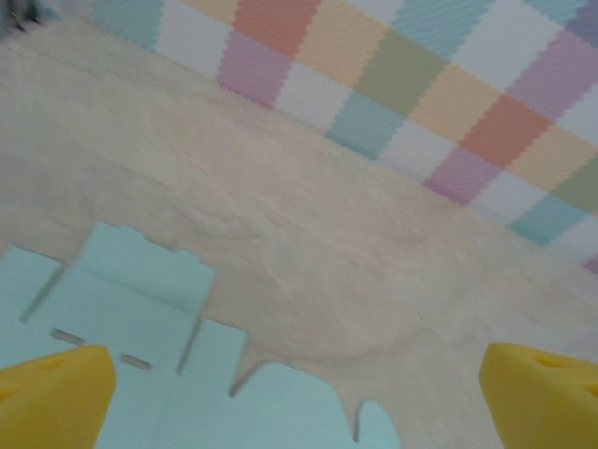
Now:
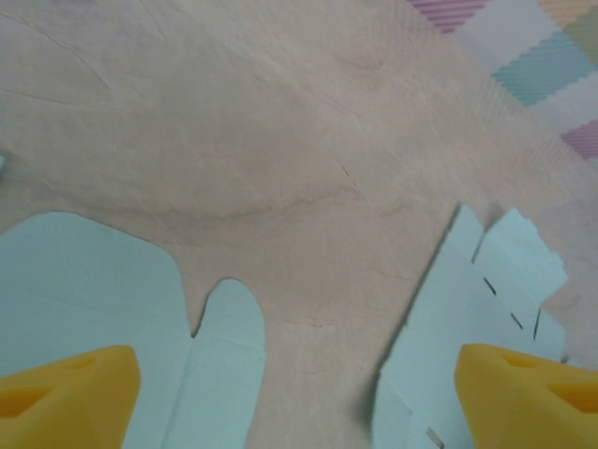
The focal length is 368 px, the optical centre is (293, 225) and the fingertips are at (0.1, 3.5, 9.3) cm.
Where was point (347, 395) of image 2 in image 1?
out of view
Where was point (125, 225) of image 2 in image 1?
[303, 367]
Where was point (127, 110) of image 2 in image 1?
[290, 296]
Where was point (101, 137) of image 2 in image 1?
[281, 314]
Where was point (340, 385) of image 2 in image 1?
out of view
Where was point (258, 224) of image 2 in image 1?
[375, 360]
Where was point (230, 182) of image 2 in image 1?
[353, 334]
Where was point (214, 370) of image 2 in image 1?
out of view
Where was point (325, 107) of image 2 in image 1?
[397, 274]
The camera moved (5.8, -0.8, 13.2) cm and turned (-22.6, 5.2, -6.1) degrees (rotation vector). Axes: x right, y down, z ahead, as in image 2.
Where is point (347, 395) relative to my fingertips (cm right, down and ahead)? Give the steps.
In image 1: out of view, so can't triangulate
Estimated depth ~ 22.0 cm
Right of the camera = (x - centre x) * depth / focal length = (347 - 293) * 22.0 / 368 = 3.2 cm
Down from the camera = (y - centre y) * depth / focal length = (395 - 225) * 22.0 / 368 = 10.2 cm
Offset = (right, down, depth) - fingertips = (3.2, 10.2, 22.0) - (0.1, 3.5, 9.3) = (3.1, 6.7, 12.7) cm
Would the fingertips close on that exact spot? no
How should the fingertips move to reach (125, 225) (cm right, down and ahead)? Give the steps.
In image 1: (303, 367)
Lens distortion: small
Corrected for the turn = (303, 367) rotated by (22.6, -5.2, 6.1) degrees = (263, 214)
Disparity in x = 263 - 125 = 138 px
Pixels from centre = 263 - 293 = -30 px
Depth = (focal length * move right - pixels from centre * move ahead) / disparity = (368 * 5.8 - (-30) * 13.2) / 138 = (2134.4 - (-396)) / 138 = 2530.4 / 138 = 18.3 cm
Right of the camera = (x - centre x) * depth / focal length = (125 - 293) * 18.3 / 368 = -8.4 cm
Down from the camera = (y - centre y) * depth / focal length = (225 - 225) * 18.3 / 368 = 0.0 cm
Offset = (right, down, depth) - fingertips = (-8.4, 0.0, 18.3) - (0.1, 3.5, 9.3) = (-8.5, -3.5, 9.0) cm
Would the fingertips close on that exact spot? no
